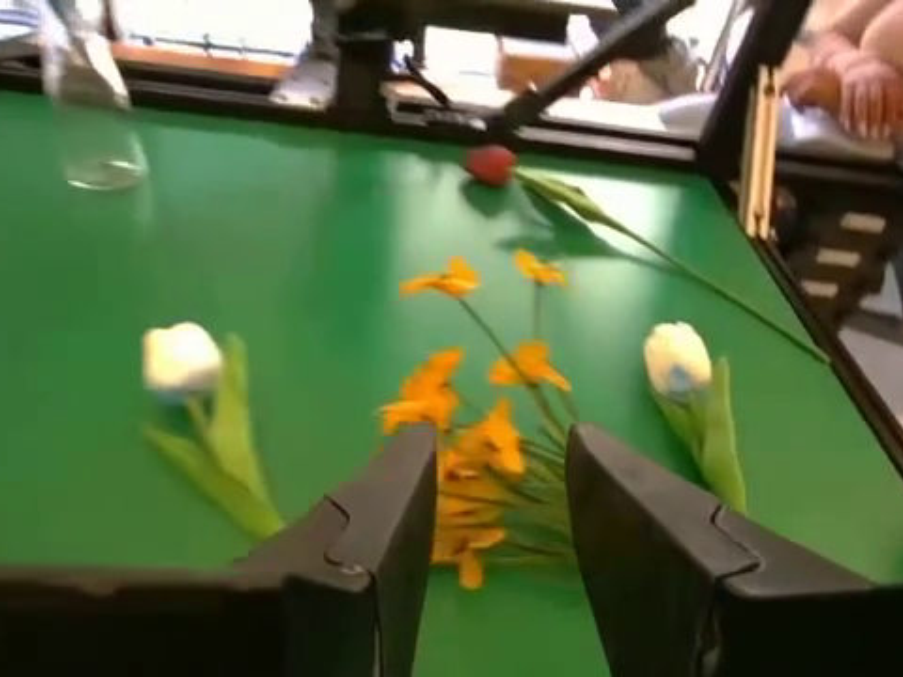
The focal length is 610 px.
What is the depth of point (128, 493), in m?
0.281
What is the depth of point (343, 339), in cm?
37.7
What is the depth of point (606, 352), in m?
0.401
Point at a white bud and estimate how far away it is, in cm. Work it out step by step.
Position in the image: (674, 348)
Endpoints: (646, 361), (710, 361)
Size in the image = 710 - 646 = 64 px
Physical size ~ 3.5 cm
Depth = focal length * physical size / size in the image = 610 * 3.5 / 64 = 33.4 cm
